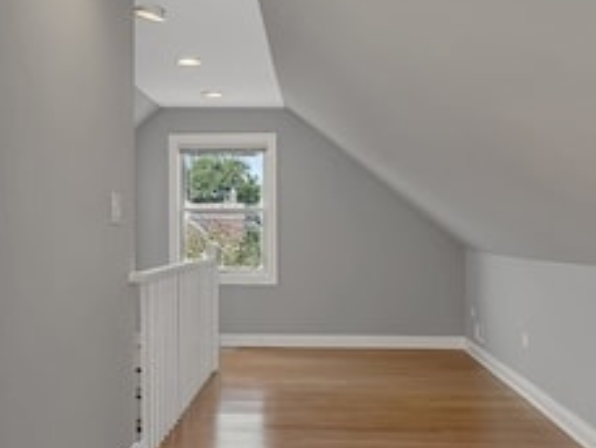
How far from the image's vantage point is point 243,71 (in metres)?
5.60

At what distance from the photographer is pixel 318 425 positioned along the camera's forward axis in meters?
4.29

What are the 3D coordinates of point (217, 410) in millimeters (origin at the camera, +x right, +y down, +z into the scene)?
(-493, 1120, 4591)

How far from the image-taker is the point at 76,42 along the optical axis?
2647mm

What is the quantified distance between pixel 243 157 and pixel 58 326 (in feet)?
17.0

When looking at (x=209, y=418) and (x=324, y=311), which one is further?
(x=324, y=311)

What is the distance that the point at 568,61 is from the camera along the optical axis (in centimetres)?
209

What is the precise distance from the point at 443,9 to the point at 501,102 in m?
0.50

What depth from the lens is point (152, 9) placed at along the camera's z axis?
3994 mm

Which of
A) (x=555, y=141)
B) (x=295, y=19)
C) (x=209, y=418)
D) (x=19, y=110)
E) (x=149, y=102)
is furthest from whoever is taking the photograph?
(x=149, y=102)

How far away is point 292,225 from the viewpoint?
7.40m

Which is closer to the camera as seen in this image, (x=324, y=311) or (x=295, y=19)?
(x=295, y=19)

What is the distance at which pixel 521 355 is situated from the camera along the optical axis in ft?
17.4

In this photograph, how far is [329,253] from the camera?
24.2 ft

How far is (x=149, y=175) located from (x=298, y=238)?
60.7 inches

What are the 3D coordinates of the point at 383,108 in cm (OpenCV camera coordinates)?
(42, -57, 399)

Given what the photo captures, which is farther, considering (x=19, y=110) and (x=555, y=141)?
(x=555, y=141)

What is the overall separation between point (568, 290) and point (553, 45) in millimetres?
2572

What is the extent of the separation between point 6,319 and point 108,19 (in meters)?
1.47

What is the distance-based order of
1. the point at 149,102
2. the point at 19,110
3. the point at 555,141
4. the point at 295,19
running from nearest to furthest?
1. the point at 19,110
2. the point at 555,141
3. the point at 295,19
4. the point at 149,102

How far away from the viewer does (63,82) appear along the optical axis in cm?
250

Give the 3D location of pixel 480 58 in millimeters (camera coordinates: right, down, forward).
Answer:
(557, -508, 2504)

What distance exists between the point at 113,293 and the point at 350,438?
1629 mm
